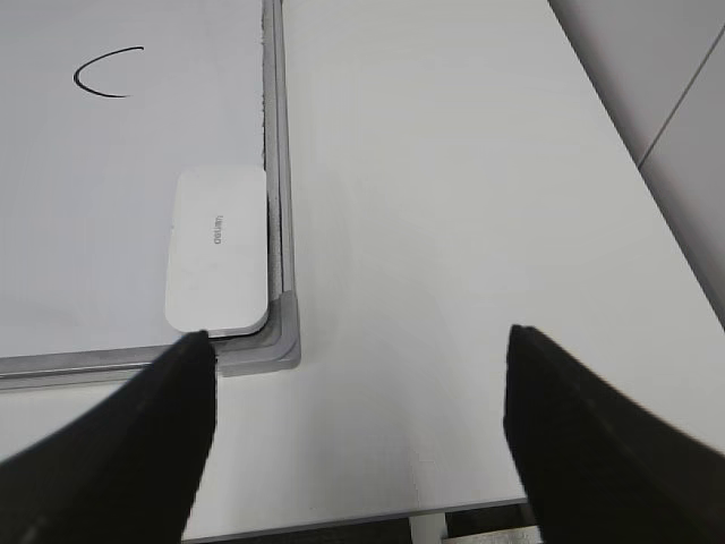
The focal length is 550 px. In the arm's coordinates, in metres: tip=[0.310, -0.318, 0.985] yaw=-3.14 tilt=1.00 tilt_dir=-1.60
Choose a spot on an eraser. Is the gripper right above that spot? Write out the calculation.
Eraser: at (216, 252)
Spot straight below the gripper: (336, 510)
Error right in the picture ≈ -0.078 m
Error up in the picture ≈ 0.147 m
Picture right, in the arm's axes = (cos(yaw), sin(yaw)) = (cos(-3.14), sin(-3.14)) = (-1.000, -0.002)
Picture up, in the arm's axes = (-sin(yaw), cos(yaw)) = (0.002, -1.000)
Move = error right · picture right + error up · picture up = -0.078 · (-1.000, -0.002) + 0.147 · (0.002, -1.000) = (0.078, -0.147) m
Goal = tip + move = (0.310, -0.318) + (0.078, -0.147) = (0.388, -0.465) m
Distance to move = √(0.078² + (-0.147)²) = 0.166 m
Lined up (within 0.02 m)? 0.166 ≥ 0.02, so no
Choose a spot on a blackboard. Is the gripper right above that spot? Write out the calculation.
Blackboard: at (92, 204)
Spot straight below the gripper: (336, 510)
Error right in the picture ≈ -0.176 m
Error up in the picture ≈ 0.203 m
Picture right, in the arm's axes = (cos(yaw), sin(yaw)) = (cos(-3.14), sin(-3.14)) = (-1.000, -0.002)
Picture up, in the arm's axes = (-sin(yaw), cos(yaw)) = (0.002, -1.000)
Move = error right · picture right + error up · picture up = -0.176 · (-1.000, -0.002) + 0.203 · (0.002, -1.000) = (0.176, -0.203) m
Goal = tip + move = (0.310, -0.318) + (0.176, -0.203) = (0.486, -0.521) m
Distance to move = √(0.176² + (-0.203)²) = 0.269 m
Lined up (within 0.02 m)? 0.269 ≥ 0.02, so no
